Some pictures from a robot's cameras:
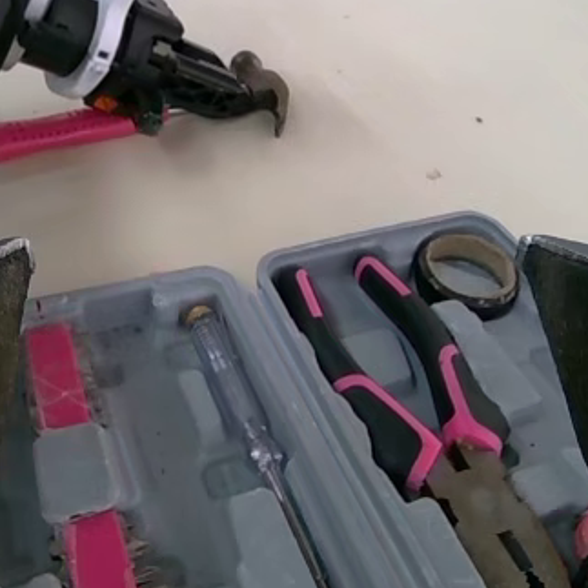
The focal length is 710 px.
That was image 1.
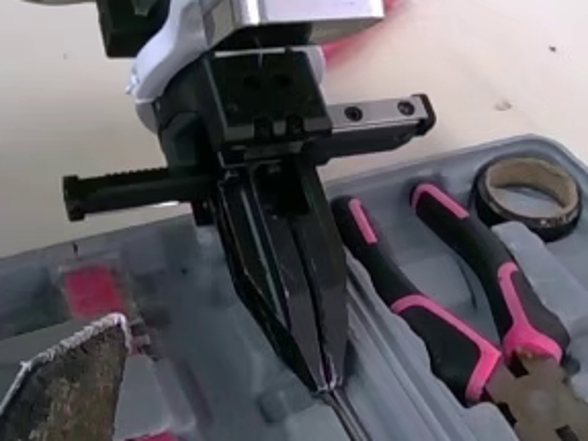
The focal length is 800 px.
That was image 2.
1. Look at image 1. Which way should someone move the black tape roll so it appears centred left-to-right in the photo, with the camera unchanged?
Left
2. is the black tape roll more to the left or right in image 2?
Right
